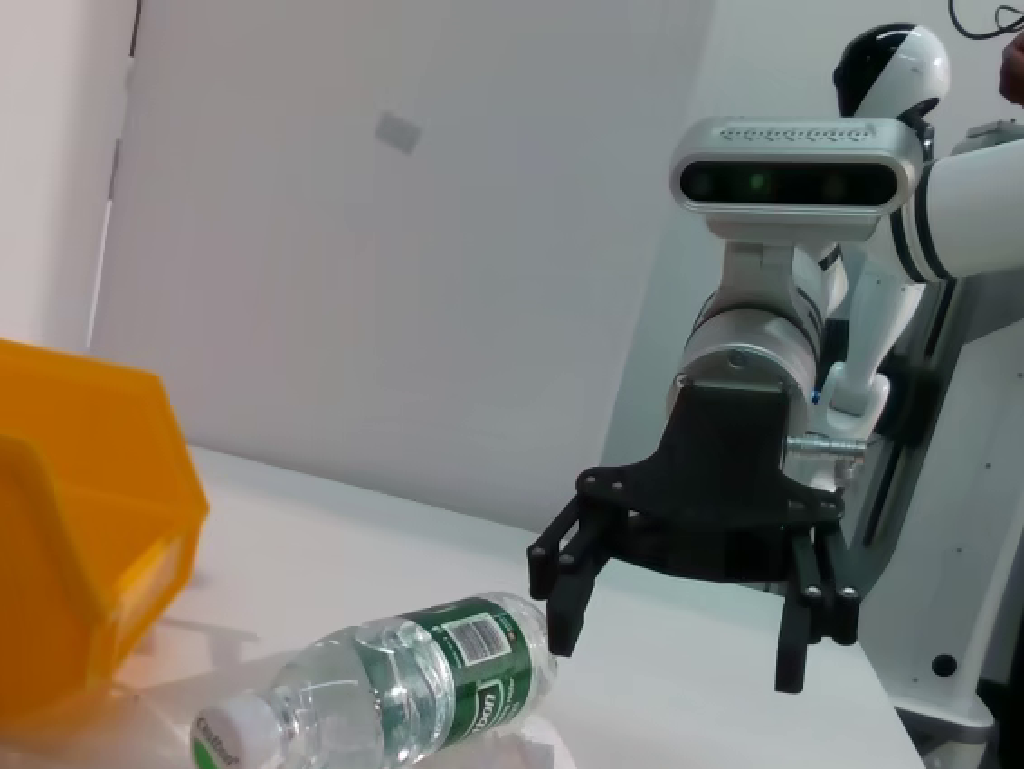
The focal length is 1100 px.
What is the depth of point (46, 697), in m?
0.41
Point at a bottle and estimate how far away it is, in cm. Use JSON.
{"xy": [386, 692], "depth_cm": 42.9}
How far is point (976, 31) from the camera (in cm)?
220.6
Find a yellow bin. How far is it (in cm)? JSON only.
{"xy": [66, 460], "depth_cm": 51.4}
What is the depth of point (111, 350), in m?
0.84
